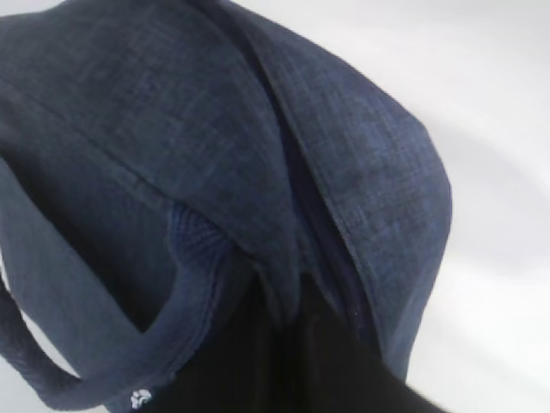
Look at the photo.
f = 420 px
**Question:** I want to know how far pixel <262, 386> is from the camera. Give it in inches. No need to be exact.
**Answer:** approx. 3 in

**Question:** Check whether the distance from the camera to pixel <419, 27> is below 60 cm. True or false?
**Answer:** true

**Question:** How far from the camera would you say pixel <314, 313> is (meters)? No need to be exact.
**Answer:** approx. 0.09 m

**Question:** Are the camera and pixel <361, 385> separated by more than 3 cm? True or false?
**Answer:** true

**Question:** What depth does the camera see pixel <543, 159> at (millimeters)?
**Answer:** approx. 346 mm

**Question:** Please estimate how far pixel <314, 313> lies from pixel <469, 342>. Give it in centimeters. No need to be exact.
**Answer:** approx. 22 cm

